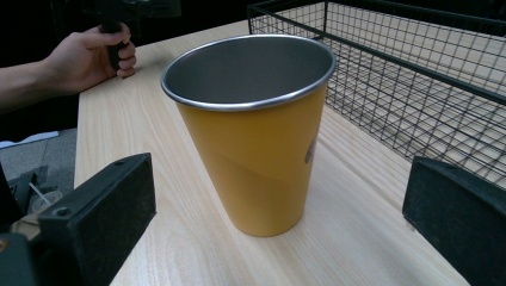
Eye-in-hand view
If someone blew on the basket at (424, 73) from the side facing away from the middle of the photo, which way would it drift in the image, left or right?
Left

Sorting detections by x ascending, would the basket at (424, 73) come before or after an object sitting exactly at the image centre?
After

